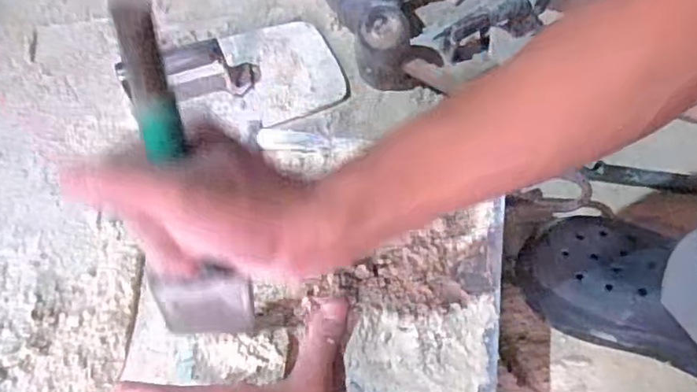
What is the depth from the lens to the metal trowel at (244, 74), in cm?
66.6
